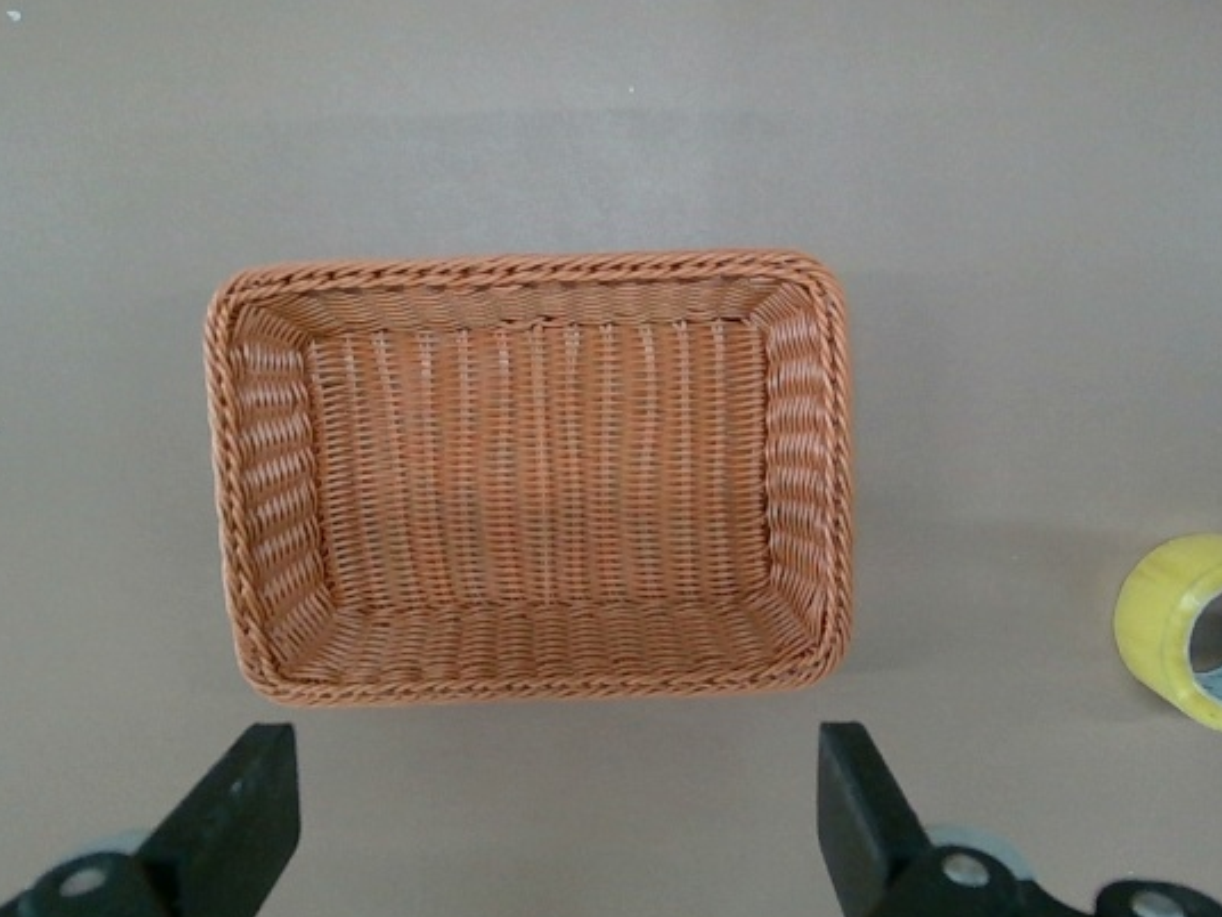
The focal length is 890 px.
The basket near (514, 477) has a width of 23.9 centimeters.
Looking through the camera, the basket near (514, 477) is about 53.4 centimeters away.
